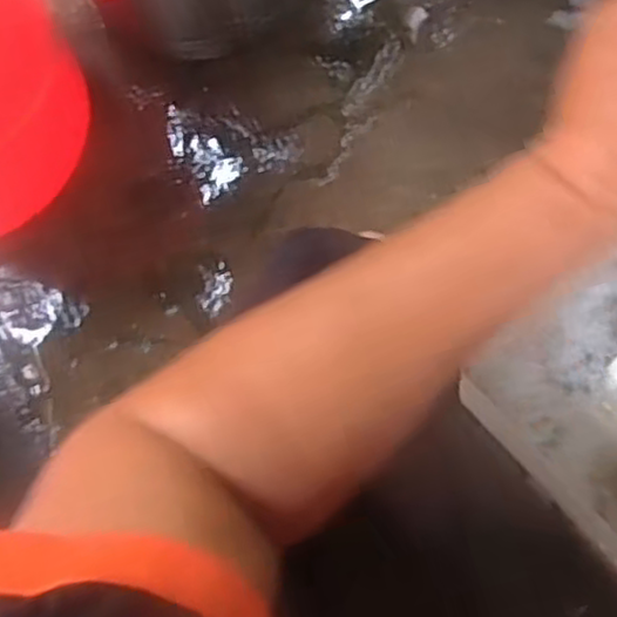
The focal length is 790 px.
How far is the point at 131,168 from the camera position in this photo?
3.021ft

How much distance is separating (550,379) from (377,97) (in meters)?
0.366

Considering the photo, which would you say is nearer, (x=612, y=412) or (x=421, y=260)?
(x=421, y=260)

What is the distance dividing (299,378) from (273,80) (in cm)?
66.9

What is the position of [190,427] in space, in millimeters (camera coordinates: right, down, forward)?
(-44, 43, 307)

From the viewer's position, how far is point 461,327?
12.72 inches

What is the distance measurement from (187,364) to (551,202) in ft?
0.520

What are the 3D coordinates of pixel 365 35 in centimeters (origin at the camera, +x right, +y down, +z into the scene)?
(6.8, -32.6, 90.8)

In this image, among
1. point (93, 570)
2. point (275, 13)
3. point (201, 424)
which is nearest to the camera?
point (93, 570)

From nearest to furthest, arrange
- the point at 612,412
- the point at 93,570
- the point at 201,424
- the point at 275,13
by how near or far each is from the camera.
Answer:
the point at 93,570 → the point at 201,424 → the point at 612,412 → the point at 275,13

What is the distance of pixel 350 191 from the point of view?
0.889m

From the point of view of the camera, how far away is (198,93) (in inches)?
36.30

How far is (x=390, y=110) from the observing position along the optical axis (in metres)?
0.897

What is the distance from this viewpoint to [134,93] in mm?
920

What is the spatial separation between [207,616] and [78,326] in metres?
0.721

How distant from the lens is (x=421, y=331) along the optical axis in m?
0.319

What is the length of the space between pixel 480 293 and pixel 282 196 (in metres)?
0.597

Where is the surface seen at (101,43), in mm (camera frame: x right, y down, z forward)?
(-244, -313, 898)

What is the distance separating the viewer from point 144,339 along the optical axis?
0.886 meters

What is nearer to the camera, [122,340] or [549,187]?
[549,187]

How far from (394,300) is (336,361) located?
3.4cm

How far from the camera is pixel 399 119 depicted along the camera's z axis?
0.898m

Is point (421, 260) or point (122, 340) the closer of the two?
point (421, 260)
